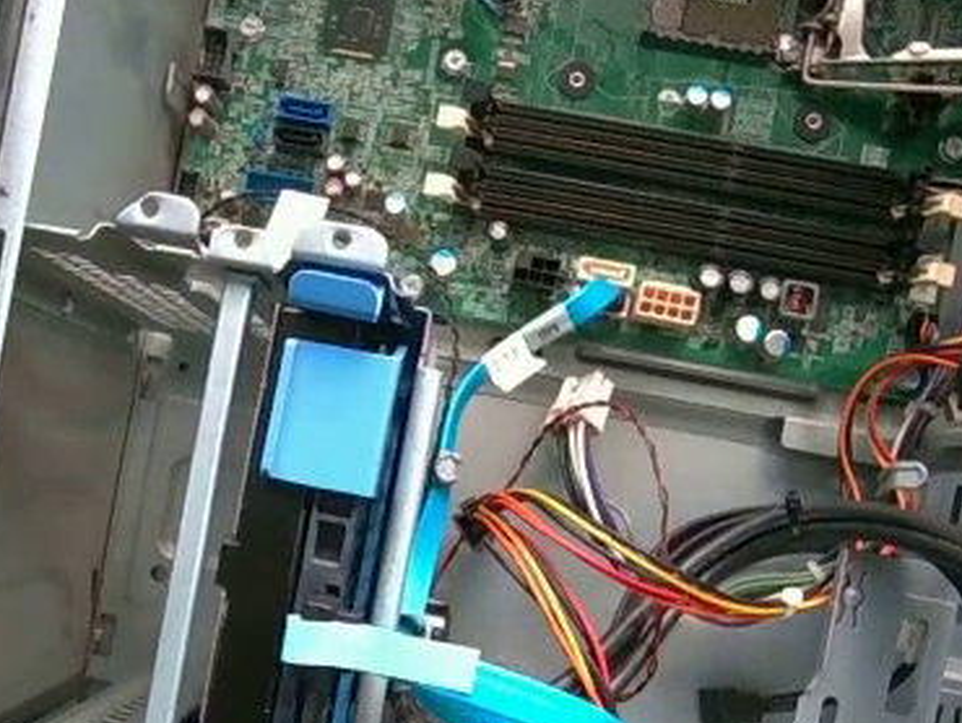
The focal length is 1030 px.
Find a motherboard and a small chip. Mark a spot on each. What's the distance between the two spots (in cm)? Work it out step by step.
Motherboard: pixel (529, 71), depth ≈ 32.2 cm
Small chip: pixel (360, 9), depth ≈ 32.4 cm
Difference in the image plane ≈ 5.7 cm
Depth difference = 32.4 - 32.2 = 0.2 cm
Total distance = sqrt(difference in the image plane^2 + depth difference^2) = sqrt(5.7^2 + 0.2^2) = 5.7 cm
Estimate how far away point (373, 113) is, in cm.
32.5
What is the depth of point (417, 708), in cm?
28.8
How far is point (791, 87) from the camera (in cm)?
31.7
